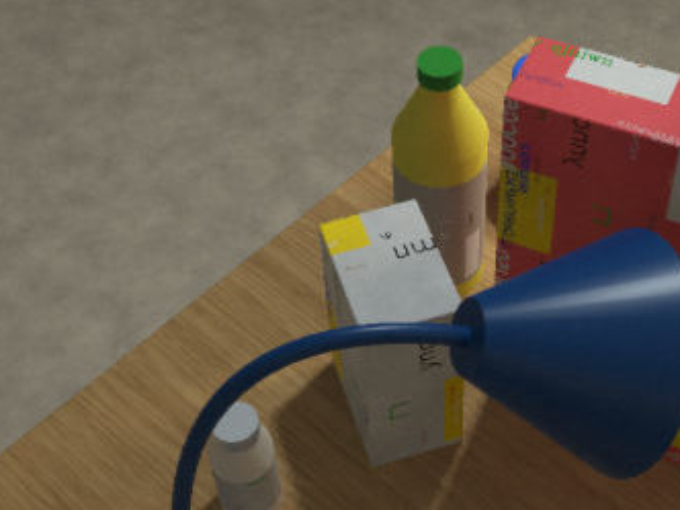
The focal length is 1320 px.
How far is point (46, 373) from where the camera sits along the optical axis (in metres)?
1.938

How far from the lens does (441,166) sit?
88.9 centimetres

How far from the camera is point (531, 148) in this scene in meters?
0.737

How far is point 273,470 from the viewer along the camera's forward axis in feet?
2.817

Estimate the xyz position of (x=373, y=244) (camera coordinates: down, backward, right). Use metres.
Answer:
(-0.006, -0.841, 0.022)

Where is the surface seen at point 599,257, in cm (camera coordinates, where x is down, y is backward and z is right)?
(0.1, -65.6, 12.9)

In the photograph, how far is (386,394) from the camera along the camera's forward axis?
84.9cm

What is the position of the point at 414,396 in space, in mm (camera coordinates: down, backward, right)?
(92, -860, 49)

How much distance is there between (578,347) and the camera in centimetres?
62.7

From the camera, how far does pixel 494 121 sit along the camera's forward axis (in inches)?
44.11

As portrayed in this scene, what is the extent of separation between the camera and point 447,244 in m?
0.951

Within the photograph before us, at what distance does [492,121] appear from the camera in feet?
3.677
